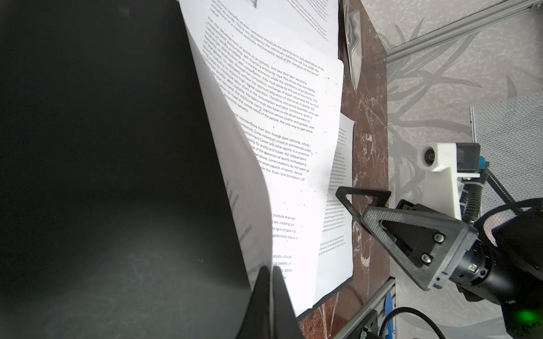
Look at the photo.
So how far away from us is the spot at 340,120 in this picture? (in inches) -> Approx. 14.2 in.
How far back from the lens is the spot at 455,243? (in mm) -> Approx. 165 mm.
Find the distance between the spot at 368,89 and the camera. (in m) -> Approx. 0.510 m.
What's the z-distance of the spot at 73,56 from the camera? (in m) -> Approx. 0.114 m.
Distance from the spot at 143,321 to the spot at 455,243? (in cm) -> Approx. 25.5 cm.
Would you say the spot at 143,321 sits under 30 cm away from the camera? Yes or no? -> Yes.
